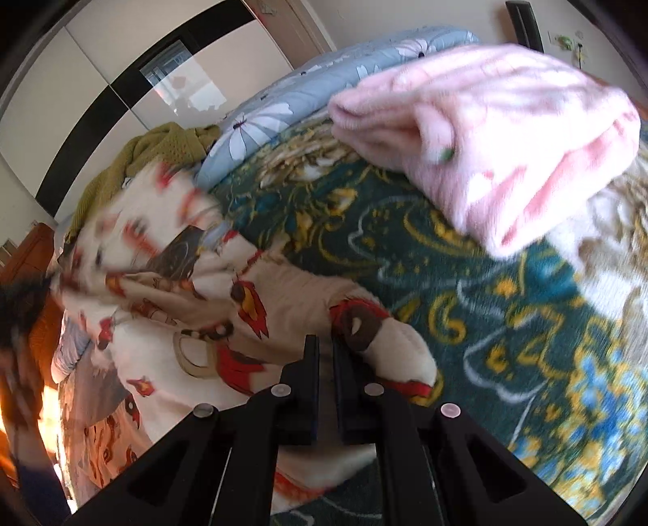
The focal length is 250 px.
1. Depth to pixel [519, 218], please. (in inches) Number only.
4.1
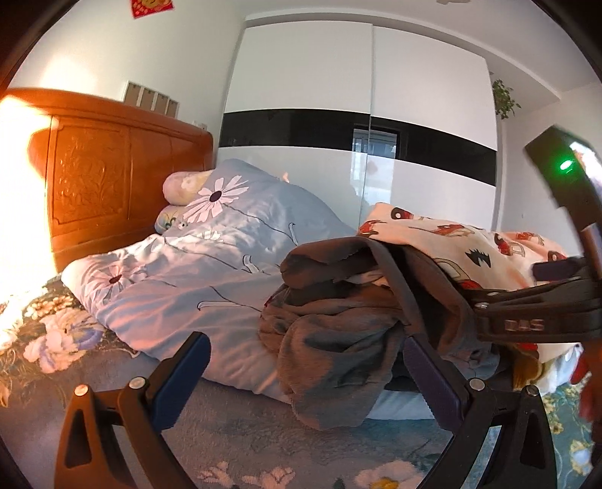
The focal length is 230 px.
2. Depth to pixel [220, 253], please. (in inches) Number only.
20.9
